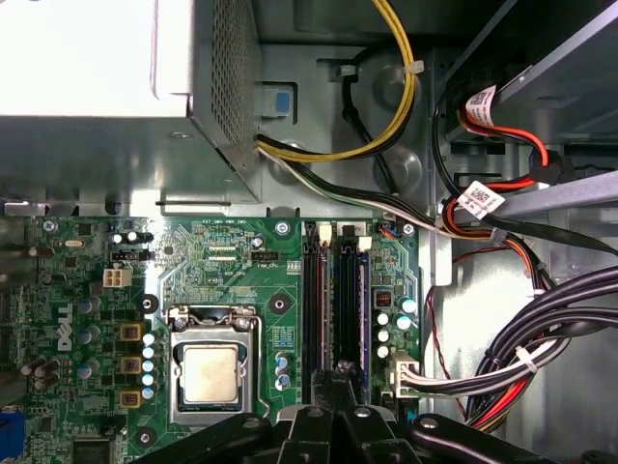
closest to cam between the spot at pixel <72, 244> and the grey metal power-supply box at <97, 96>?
grey metal power-supply box at <97, 96>
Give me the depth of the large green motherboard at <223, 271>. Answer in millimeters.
221
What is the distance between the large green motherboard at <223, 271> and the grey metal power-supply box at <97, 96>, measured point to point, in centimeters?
15.0
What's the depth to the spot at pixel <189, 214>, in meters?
0.224
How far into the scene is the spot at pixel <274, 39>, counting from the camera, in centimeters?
23.3
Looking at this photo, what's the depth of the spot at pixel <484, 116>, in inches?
6.6
